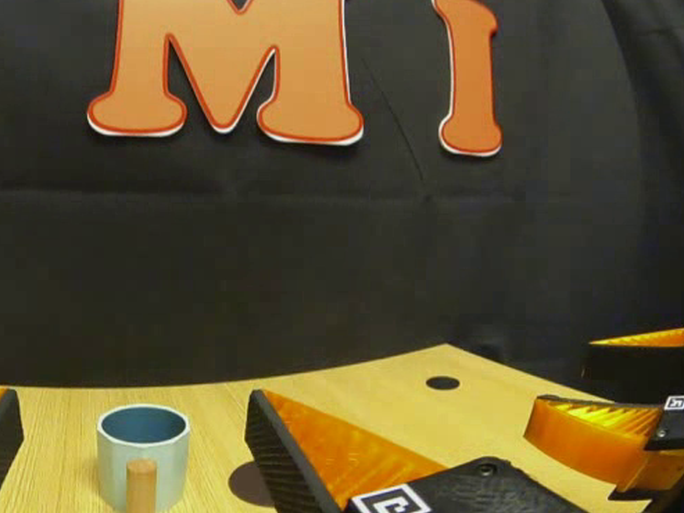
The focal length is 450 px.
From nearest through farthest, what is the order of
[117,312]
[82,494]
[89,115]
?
1. [82,494]
2. [89,115]
3. [117,312]

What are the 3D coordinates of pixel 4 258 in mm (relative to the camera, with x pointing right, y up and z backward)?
(-397, -13, -419)

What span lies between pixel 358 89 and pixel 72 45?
0.393 meters

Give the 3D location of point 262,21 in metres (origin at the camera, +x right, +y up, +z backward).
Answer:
(-0.075, 0.342, -0.501)

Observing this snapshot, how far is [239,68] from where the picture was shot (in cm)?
50.0

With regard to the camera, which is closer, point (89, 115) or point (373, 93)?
point (89, 115)

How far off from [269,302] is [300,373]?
16.0 centimetres

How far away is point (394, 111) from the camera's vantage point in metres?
0.641

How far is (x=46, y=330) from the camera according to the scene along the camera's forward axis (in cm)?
47.0

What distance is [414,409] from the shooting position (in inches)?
24.70

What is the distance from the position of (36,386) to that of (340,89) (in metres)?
0.630

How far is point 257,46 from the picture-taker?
0.505 meters

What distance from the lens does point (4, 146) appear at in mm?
386

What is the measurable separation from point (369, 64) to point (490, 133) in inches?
10.43

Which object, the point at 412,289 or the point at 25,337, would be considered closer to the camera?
the point at 25,337

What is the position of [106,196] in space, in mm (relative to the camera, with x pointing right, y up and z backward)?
(-276, 80, -464)

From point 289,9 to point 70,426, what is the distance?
2.234 feet

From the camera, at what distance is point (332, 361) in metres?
0.700

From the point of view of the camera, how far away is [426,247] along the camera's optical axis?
28.47 inches

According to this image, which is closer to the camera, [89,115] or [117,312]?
[89,115]

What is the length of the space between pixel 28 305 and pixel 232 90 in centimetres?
40.8

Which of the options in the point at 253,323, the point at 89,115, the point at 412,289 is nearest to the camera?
the point at 89,115

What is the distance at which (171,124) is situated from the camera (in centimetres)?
47.5
